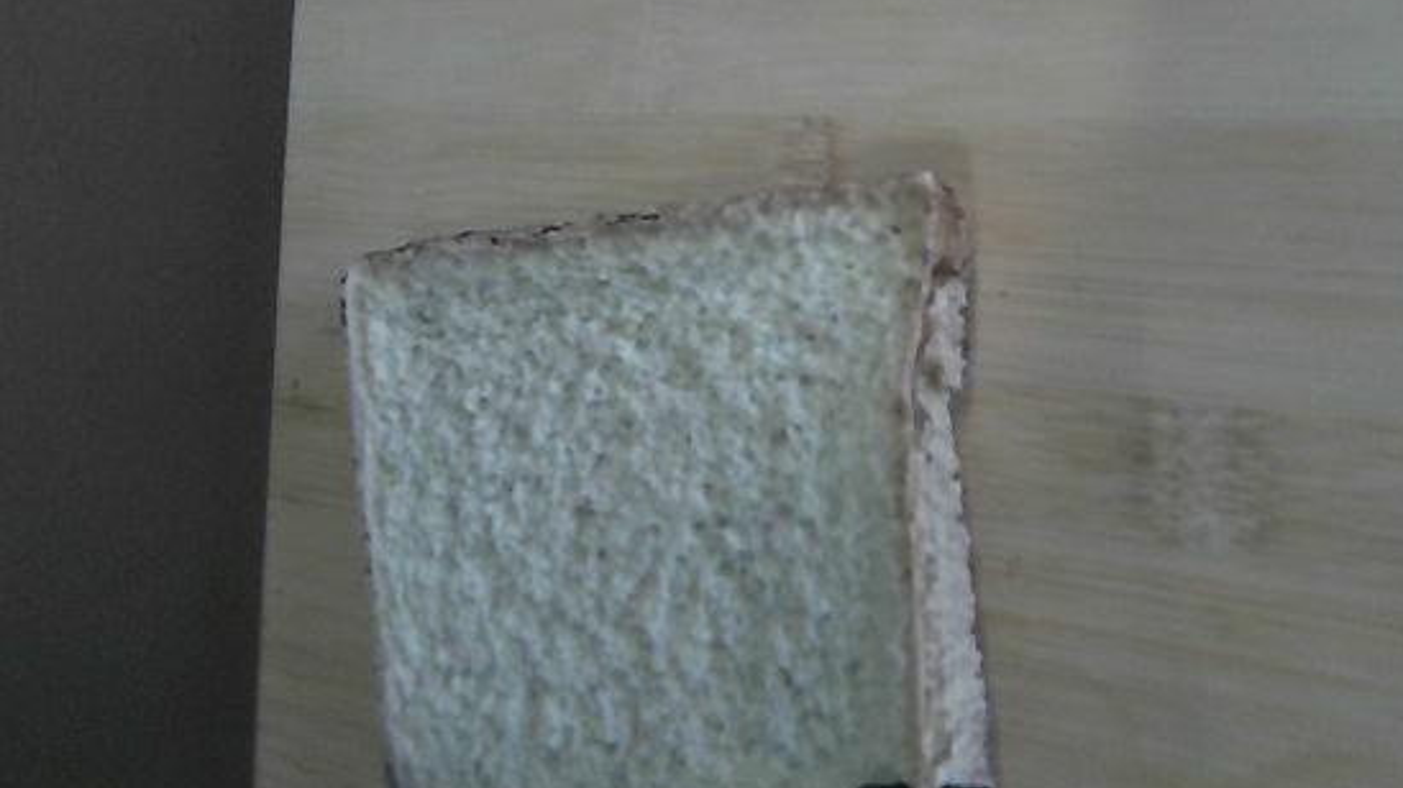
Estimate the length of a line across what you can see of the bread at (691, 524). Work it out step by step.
Physical size: about 8.7 cm
Endpoints: (372, 556), (958, 498)
Size in pixels = sqrt((958 - 372)^2 + (556 - 498)^2) = 589 px
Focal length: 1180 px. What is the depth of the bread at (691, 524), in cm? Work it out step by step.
Distance = focal length * physical size / size in pixels = 1180 * 8.7 / 589 = 17.4 cm
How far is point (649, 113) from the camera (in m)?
0.201
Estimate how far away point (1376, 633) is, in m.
0.152
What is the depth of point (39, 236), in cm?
29.4
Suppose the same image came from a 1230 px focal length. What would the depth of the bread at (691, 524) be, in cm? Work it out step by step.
Distance = focal length * physical size / size in pixels = 1230 * 8.7 / 589 = 18.2 cm
